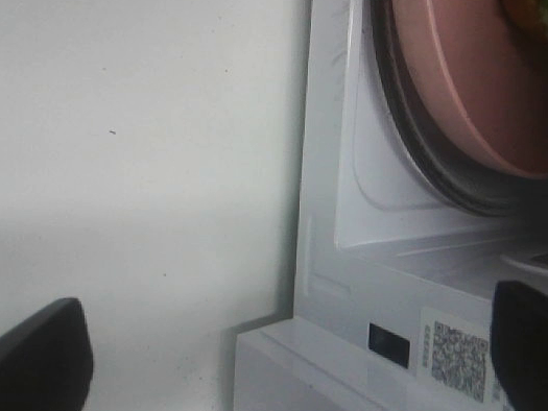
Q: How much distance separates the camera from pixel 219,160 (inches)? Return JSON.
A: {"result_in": 9.5}
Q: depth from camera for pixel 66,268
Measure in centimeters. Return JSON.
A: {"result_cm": 21.2}
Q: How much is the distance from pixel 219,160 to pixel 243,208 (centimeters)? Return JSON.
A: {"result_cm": 2.8}
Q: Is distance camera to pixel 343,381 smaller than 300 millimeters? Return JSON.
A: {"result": true}
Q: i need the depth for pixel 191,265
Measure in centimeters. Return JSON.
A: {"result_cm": 24.6}
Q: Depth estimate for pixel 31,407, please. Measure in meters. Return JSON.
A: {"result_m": 0.094}
